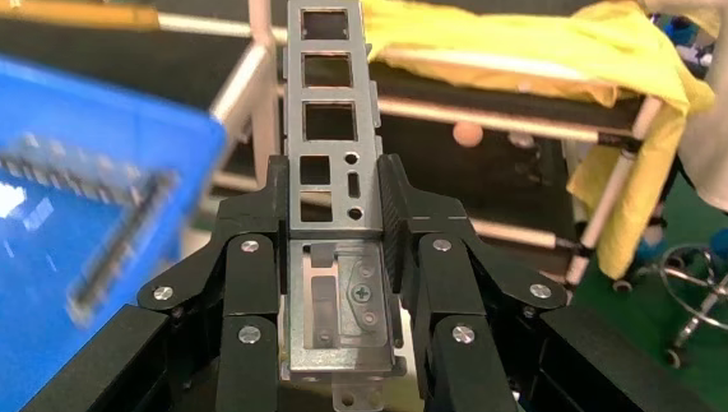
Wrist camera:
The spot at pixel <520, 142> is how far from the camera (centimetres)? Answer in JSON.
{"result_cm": 153.1}
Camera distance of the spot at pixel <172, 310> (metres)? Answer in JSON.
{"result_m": 0.101}
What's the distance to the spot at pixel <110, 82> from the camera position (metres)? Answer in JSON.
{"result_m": 0.516}
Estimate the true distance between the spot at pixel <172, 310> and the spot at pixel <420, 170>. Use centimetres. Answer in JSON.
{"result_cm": 129.3}
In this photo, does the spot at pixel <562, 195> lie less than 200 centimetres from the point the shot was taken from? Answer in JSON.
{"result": true}
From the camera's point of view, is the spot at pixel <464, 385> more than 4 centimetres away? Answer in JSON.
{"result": true}
